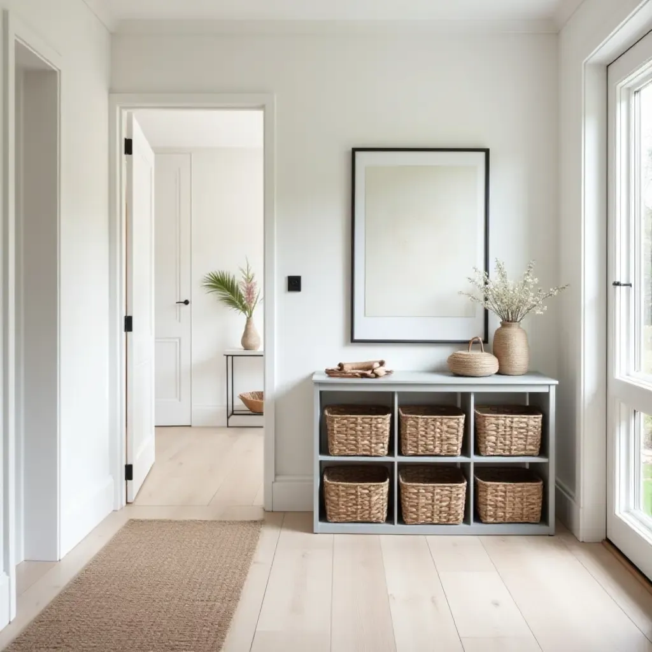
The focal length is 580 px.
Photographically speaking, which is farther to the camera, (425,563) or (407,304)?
(407,304)

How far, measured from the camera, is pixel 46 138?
2.44 m

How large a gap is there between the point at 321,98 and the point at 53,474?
2235 mm

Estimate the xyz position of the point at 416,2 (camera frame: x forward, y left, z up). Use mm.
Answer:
(2816, -441, 1570)

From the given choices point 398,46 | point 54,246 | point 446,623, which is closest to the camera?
point 446,623

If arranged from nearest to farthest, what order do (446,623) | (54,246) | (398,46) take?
(446,623) → (54,246) → (398,46)

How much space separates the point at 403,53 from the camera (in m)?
3.05

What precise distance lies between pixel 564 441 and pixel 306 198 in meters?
1.85

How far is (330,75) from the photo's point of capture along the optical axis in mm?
3059

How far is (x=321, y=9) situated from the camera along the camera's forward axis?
2879 mm

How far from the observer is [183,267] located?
5367mm

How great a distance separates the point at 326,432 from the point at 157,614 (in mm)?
1273

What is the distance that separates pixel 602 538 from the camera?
2.71 m

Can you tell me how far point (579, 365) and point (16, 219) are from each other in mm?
2596

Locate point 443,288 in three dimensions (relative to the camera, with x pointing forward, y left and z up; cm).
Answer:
(307, -62, 20)

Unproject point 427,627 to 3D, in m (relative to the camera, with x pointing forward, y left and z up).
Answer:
(1.97, -0.34, -1.02)

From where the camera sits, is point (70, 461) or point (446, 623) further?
point (70, 461)

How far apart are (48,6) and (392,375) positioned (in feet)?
7.23

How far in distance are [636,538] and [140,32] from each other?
3.39 meters

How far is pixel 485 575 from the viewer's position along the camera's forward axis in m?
2.36

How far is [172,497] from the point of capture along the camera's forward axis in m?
3.32

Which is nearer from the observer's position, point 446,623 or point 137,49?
point 446,623

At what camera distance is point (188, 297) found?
5379 mm
